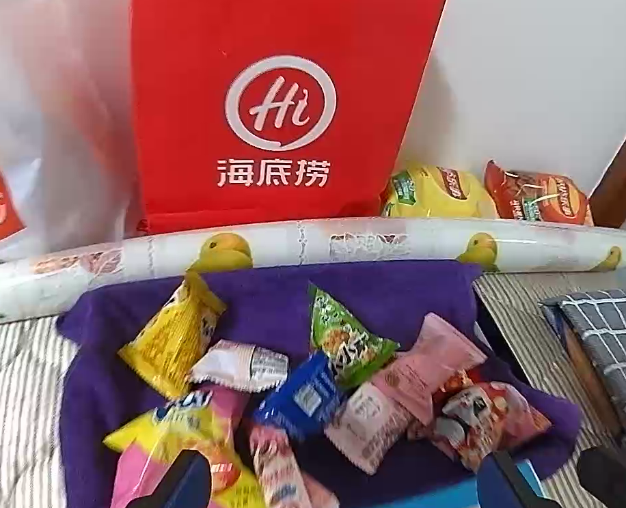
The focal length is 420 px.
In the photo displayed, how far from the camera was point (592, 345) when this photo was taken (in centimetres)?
33.1

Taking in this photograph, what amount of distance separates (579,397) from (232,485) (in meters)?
0.326

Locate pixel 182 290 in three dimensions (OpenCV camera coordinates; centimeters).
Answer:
(-8.7, 2.2, 27.1)

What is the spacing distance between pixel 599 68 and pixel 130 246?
599mm

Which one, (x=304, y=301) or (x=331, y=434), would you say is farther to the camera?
(x=304, y=301)

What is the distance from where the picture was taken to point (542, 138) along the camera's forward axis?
52.0 cm

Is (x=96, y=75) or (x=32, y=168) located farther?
(x=96, y=75)

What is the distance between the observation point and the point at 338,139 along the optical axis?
13.46 inches

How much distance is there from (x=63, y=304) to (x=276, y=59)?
0.248 m

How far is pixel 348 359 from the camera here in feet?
0.928

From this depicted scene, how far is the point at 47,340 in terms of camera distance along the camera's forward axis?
0.300 metres

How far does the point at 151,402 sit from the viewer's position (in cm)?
26.8

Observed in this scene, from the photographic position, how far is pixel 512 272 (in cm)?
45.1

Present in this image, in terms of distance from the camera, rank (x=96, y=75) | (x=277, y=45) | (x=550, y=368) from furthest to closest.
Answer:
(x=550, y=368) → (x=96, y=75) → (x=277, y=45)

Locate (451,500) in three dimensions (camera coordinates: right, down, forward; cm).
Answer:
(7.5, 13.0, 18.9)

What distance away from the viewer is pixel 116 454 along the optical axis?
0.698 feet

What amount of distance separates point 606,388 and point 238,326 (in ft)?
1.139

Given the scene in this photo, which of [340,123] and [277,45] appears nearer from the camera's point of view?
[277,45]

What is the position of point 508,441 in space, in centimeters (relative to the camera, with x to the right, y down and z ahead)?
(13.2, 12.2, 24.0)

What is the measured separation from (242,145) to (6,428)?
28.6 centimetres

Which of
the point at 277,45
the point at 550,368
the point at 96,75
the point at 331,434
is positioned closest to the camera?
the point at 331,434

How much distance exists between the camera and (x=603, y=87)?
463 mm

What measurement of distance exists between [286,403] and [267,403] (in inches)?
0.42
